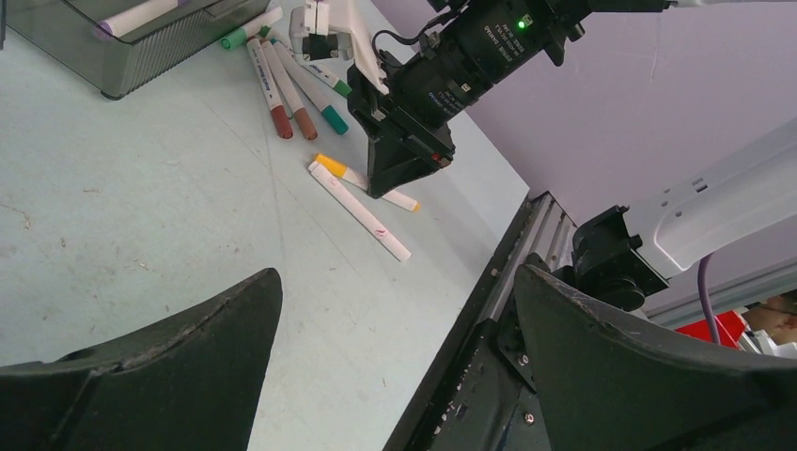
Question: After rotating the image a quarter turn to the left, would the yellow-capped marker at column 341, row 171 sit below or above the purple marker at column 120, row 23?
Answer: Above

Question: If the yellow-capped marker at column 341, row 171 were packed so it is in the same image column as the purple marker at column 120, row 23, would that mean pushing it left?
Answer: Yes

